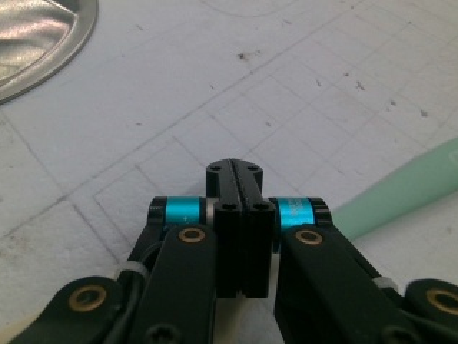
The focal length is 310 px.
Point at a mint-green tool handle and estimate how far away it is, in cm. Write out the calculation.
Location: (441, 171)
Edge pixels: (412, 159), (433, 200)
Size in the image = sqrt((433 - 412)^2 + (200 - 159)^2) = 46 px
True size ≈ 1.9 cm
Distance = focal length * true size / size in the image = 310 * 1.9 / 46 = 12.8 cm
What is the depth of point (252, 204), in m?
0.073
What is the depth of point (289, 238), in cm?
6.5
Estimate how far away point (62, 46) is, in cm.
14.9
